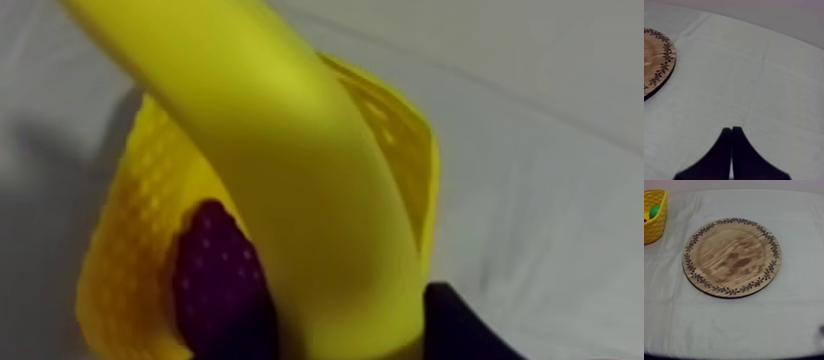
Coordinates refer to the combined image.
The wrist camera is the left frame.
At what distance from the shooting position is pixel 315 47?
0.54m

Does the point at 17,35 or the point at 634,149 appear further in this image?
the point at 634,149

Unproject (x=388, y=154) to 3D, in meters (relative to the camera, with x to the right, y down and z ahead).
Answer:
(0.050, -0.019, 0.426)

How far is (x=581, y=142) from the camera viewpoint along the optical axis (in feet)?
1.87

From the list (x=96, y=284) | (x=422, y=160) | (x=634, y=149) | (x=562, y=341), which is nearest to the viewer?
(x=96, y=284)

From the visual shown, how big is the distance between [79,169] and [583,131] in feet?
1.67

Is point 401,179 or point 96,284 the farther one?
point 401,179

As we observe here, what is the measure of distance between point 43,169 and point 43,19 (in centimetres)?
16.2

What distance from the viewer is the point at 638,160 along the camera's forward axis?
0.58m

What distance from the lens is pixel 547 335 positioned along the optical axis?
0.47 metres

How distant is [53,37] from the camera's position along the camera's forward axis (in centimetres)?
48.7

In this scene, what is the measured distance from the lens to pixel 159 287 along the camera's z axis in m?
0.30

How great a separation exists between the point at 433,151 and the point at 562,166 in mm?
235

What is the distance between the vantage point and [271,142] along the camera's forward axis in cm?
8.8

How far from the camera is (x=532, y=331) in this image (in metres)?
0.47

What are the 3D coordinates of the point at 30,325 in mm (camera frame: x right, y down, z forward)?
(-225, 114, 385)

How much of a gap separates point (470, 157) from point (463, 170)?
0.058 feet
